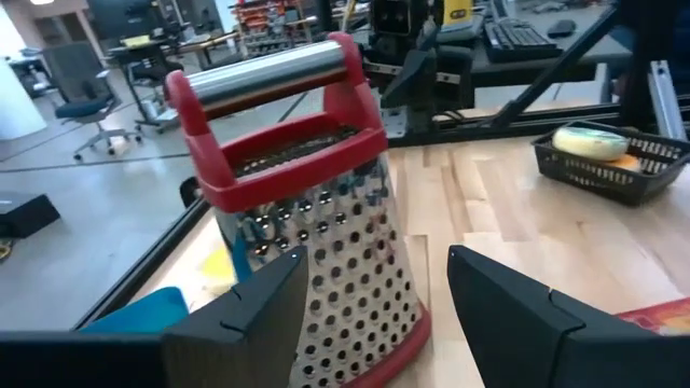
[request] What's the range from the camera to the spot at (541, 92)? Measure in centimetres. Digits only.
[reply] 60.1
[request] Find the distance between the spot at (376, 369) and the camera. Measure in centimetres. Digits only.
[reply] 26.9
[request] Please estimate how far the spot at (210, 194) lies from the spot at (309, 84). Measure in centimetres. Digits only.
[reply] 8.7
